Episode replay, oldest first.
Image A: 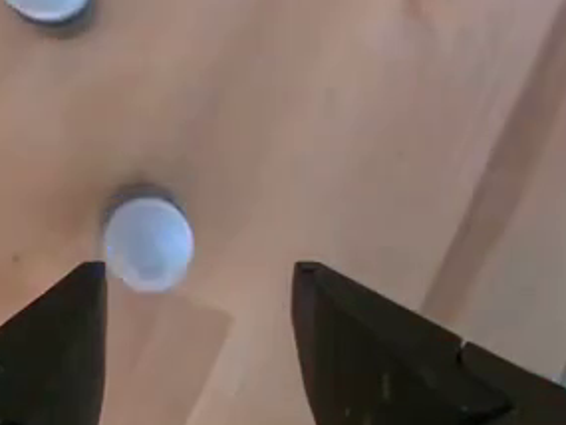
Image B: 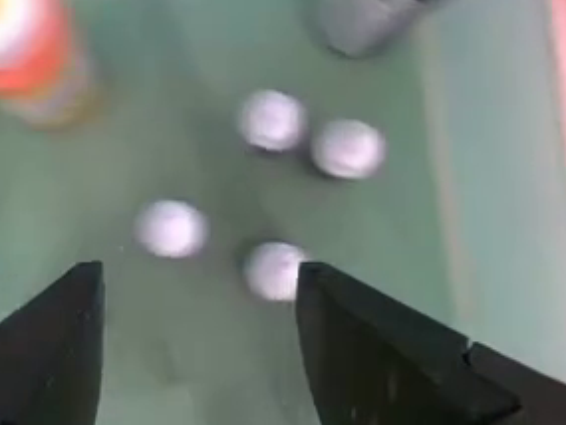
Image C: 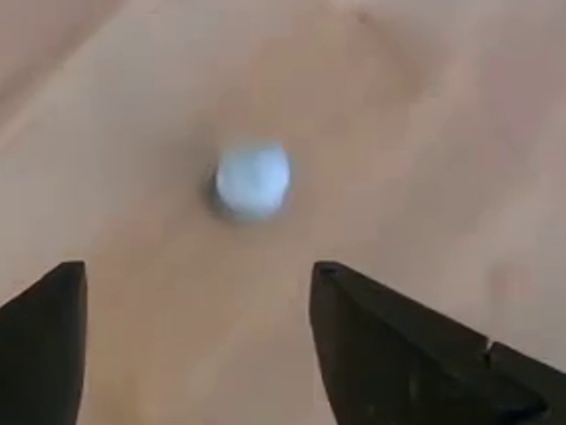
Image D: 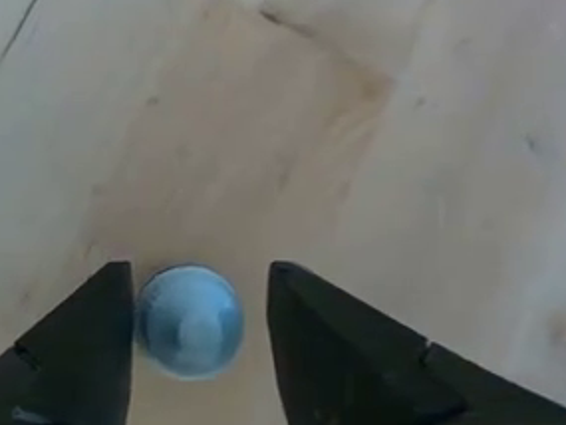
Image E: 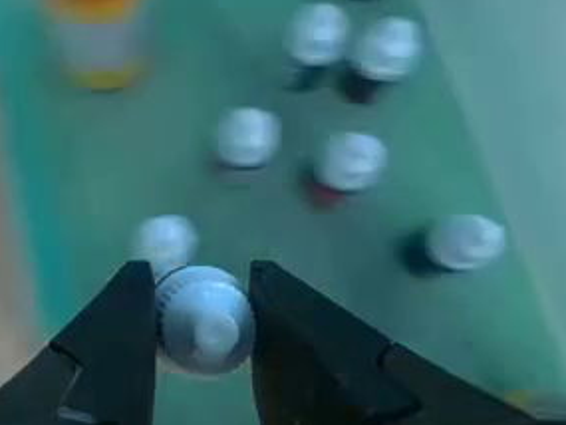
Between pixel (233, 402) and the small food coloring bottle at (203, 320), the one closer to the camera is the small food coloring bottle at (203, 320).
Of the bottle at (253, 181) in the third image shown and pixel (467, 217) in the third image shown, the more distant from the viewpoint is pixel (467, 217) in the third image shown.
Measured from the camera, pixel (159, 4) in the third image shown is eight inches away.
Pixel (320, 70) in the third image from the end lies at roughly eight inches from the camera.
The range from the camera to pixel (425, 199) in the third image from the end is eight inches.
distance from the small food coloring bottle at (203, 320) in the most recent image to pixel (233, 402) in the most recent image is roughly six inches
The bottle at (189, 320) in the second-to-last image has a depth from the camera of four inches.
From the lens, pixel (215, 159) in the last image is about ten inches away.
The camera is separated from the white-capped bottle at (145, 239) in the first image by five inches.
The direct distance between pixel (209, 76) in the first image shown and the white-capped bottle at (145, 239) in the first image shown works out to two inches.
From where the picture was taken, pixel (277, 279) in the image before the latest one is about four inches away.
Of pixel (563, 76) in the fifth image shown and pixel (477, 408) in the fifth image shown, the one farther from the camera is pixel (563, 76) in the fifth image shown.
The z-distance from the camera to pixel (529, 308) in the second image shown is ten inches.
